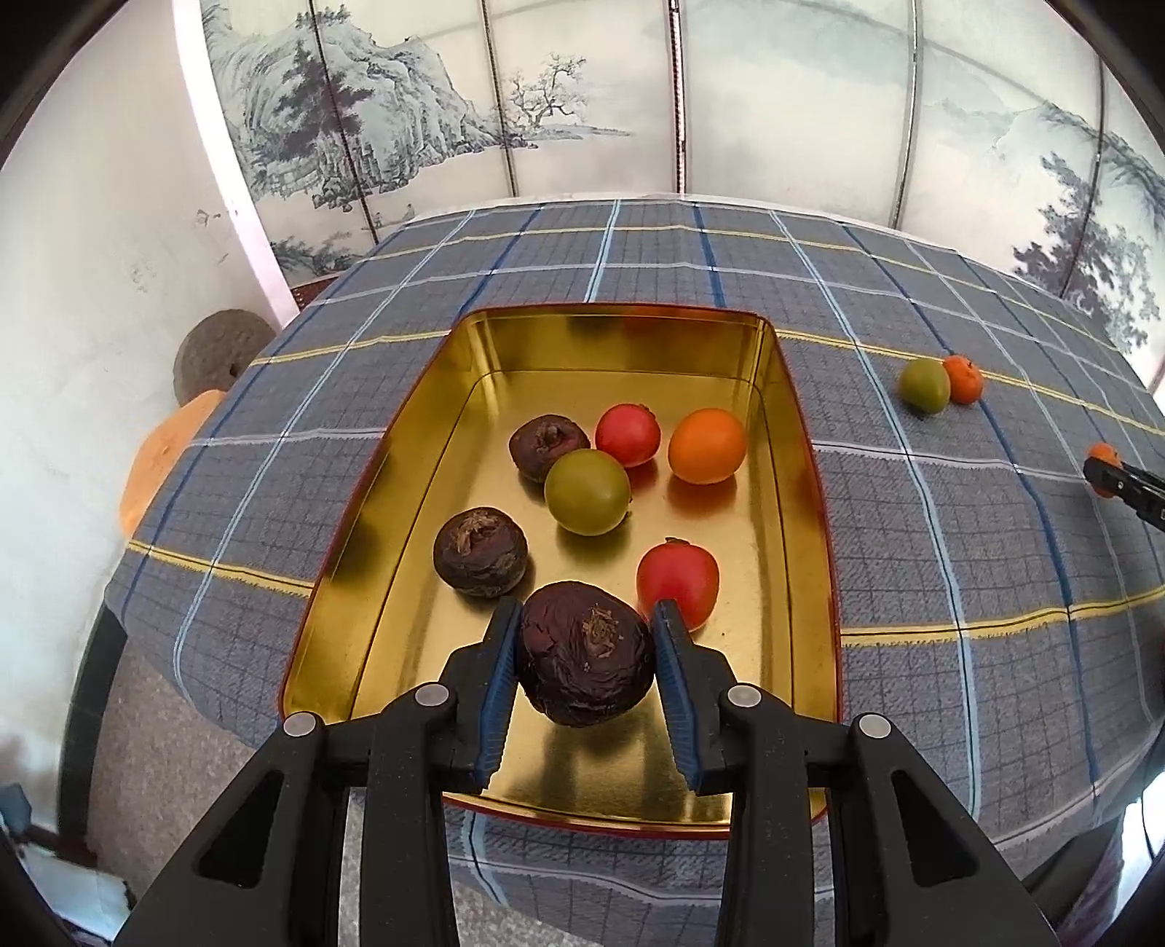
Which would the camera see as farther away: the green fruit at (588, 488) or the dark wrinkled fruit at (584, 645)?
The green fruit is farther.
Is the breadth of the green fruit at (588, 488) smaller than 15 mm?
No
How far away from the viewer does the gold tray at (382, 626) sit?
17.9 cm from the camera.
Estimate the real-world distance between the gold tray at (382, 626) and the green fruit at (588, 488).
Around 11.0 cm.
